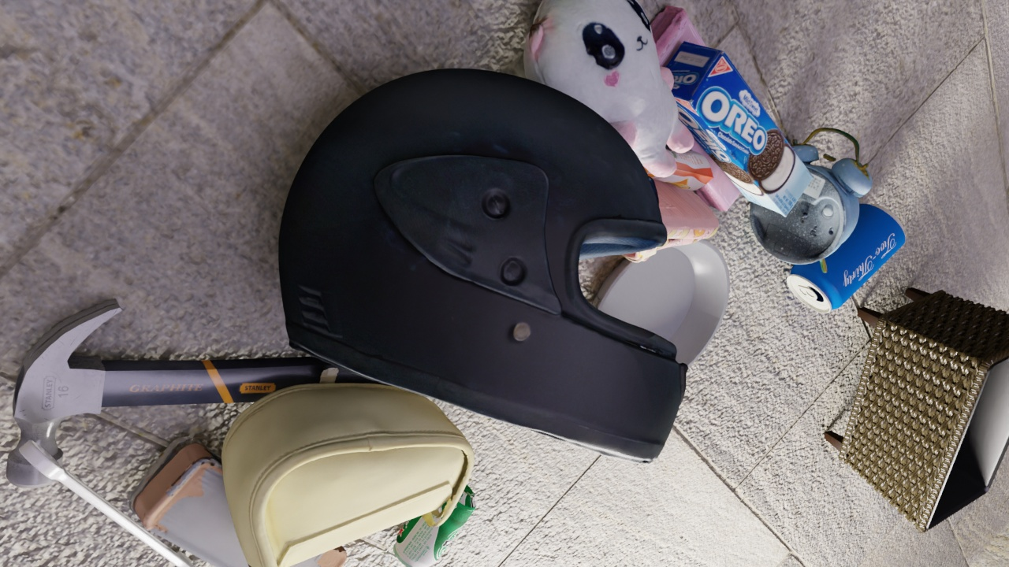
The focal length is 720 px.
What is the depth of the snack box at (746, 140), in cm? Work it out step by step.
Opposite edges: (677, 47), (792, 209)
Actual size ~ 19.9 cm
Apparent size = sqrt((792 - 677)**2 + (209 - 47)**2) = 199 px
Depth = focal length * actual size / apparent size = 720 * 19.9 / 199 = 72.0 cm
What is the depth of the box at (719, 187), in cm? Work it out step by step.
Opposite edges: (667, 5), (726, 210)
Actual size ~ 22.2 cm
Apparent size = sqrt((726 - 667)**2 + (210 - 5)**2) = 213 px
Depth = focal length * actual size / apparent size = 720 * 22.2 / 213 = 75.0 cm
